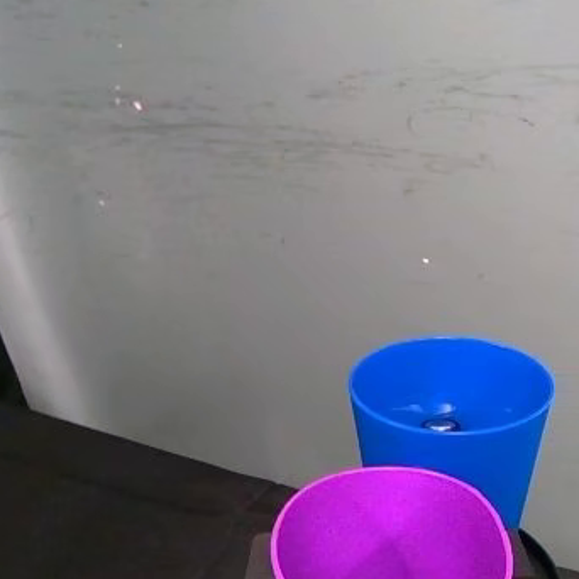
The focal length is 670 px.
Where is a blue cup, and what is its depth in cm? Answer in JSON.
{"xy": [452, 405], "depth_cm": 23.0}
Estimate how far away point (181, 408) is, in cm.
91.8
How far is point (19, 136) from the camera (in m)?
0.796
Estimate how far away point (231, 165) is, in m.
0.686
